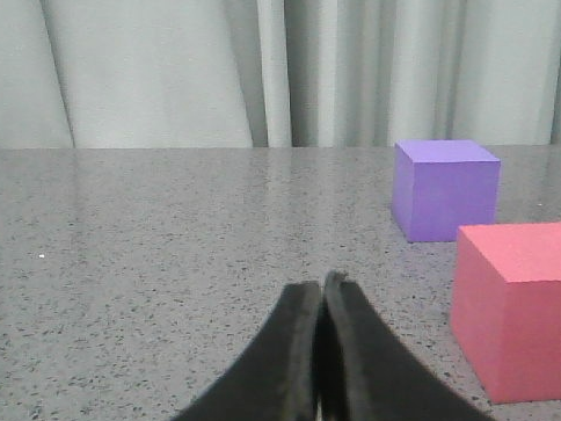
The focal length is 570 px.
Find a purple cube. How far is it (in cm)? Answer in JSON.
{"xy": [446, 179], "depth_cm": 38.9}
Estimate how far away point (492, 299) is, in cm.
24.4
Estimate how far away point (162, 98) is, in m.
0.633
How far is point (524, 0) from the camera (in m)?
0.623
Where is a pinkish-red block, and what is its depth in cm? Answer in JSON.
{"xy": [546, 311], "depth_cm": 23.3}
